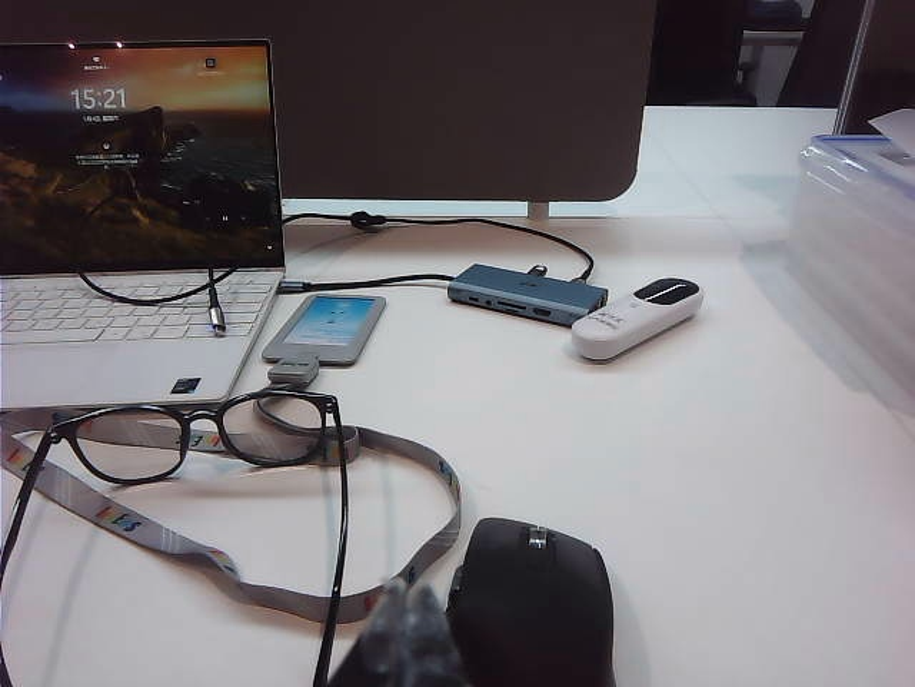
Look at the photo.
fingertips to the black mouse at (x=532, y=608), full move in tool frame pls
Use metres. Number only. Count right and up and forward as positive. [0.030, -0.111, 0.079]
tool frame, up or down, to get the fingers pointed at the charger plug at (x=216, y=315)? down
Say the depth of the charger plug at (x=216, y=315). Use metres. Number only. 0.488
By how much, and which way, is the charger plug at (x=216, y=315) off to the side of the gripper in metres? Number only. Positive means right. -0.186
